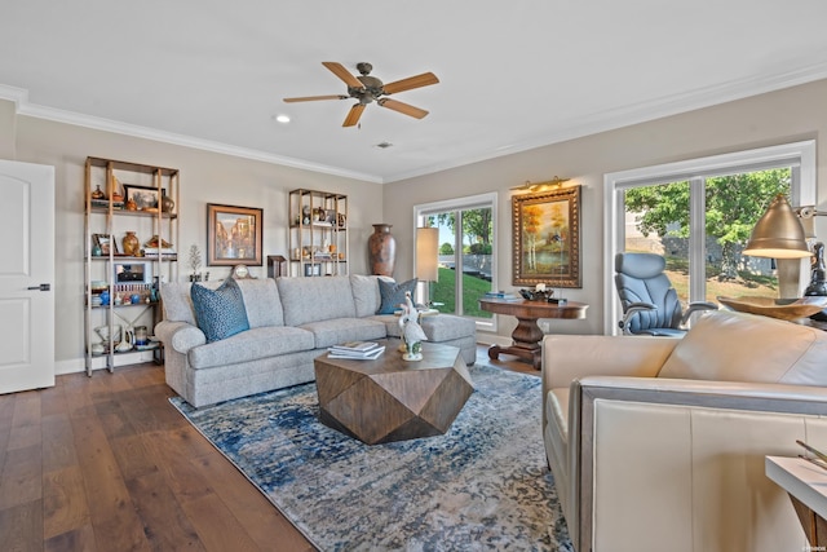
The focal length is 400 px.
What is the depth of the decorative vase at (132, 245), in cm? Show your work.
Endpoints: (130, 231), (130, 256)
Actual size ≈ 26.5 cm
Size in the image = 256 - 231 = 25 px
Distance from the camera = focal length * actual size / size in the image = 400 * 26.5 / 25 = 424.0 cm
